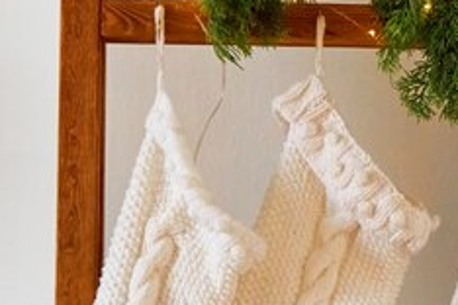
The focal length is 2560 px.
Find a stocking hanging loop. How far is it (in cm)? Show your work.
Position in the image: (159, 40)
Edge pixels: (159, 6), (159, 90)
Span in the image = 90 - 6 = 84 px
Physical span ~ 6.7 cm
Distance from the camera = focal length * physical span / span in the image = 2560 * 6.7 / 84 = 204.2 cm
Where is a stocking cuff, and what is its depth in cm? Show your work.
Position in the image: (351, 169)
Edge pixels: (286, 92), (419, 249)
Span in the image = sqrt((419 - 286)**2 + (249 - 92)**2) = 206 px
Physical span ~ 16.2 cm
Distance from the camera = focal length * physical span / span in the image = 2560 * 16.2 / 206 = 201.3 cm
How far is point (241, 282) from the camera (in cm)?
199.5
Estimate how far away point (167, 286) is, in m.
1.950
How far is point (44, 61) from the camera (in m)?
2.248
